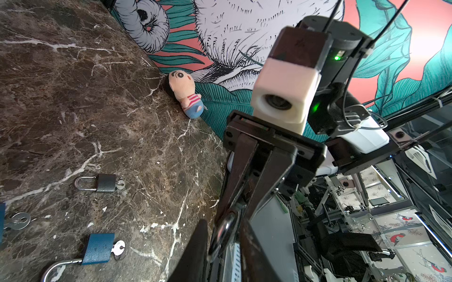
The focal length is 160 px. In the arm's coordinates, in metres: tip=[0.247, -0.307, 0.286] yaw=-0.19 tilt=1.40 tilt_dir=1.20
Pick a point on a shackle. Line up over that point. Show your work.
Shackle: at (221, 234)
Where the gripper would land: below the picture
Gap right in the picture ≈ 0.017 m
Gap up in the picture ≈ 0.004 m
Picture right, in the arm's axes = (cos(yaw), sin(yaw)) = (cos(-0.19), sin(-0.19)) = (0.982, -0.189)
Picture up, in the arm's axes = (-sin(yaw), cos(yaw)) = (0.189, 0.982)
Move = gap right · picture right + gap up · picture up = 0.017 · (0.982, -0.189) + 0.004 · (0.189, 0.982) = (0.017, 0.001) m
Target = tip + move = (0.247, -0.307) + (0.017, 0.001) = (0.264, -0.306) m
Distance to move = √(0.017² + 0.001²) = 0.017 m
Lined up before the move (within 0.02 m)? 0.017 < 0.02, so yes
